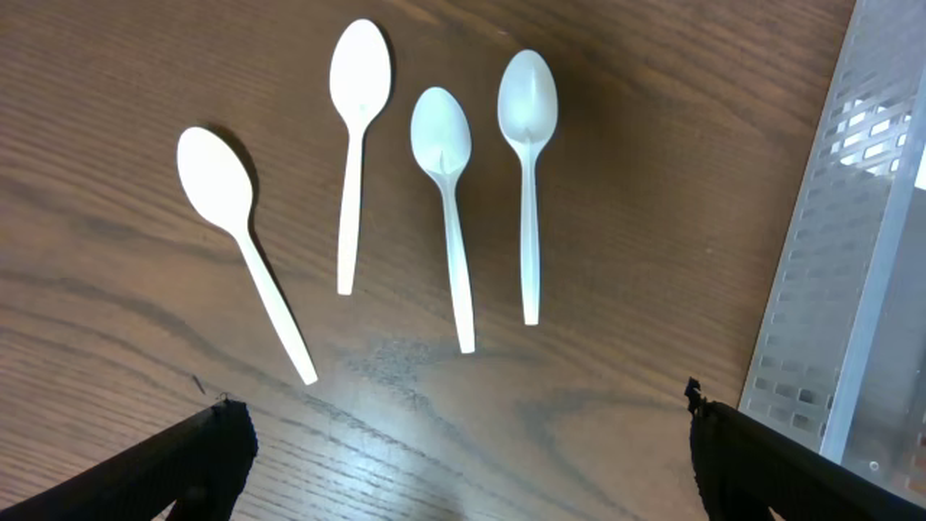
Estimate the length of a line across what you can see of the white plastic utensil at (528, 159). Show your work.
Physical size ≈ 17.0 cm
Edge pixels: (528, 49), (528, 323)
Size in the image = 323 - 49 = 274 px
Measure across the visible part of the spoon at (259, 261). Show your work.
Physical size ≈ 14.3 cm
Edge pixels: (186, 129), (302, 337)
Size in the image = √((302 - 186)² + (337 - 129)²) = 238 px
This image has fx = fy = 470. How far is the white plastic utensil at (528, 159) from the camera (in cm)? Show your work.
Depth = focal length · physical size / size in the image = 470 · 17.0 / 274 = 29.2 cm
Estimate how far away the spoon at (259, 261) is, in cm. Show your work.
Depth = focal length · physical size / size in the image = 470 · 14.3 / 238 = 28.2 cm
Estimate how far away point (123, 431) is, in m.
0.280
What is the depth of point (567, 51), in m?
0.304
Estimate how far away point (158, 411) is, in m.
0.281
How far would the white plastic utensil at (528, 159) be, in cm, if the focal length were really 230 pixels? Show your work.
Depth = focal length · physical size / size in the image = 230 · 17.0 / 274 = 14.3 cm
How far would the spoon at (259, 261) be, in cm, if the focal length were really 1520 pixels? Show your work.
Depth = focal length · physical size / size in the image = 1520 · 14.3 / 238 = 91.3 cm
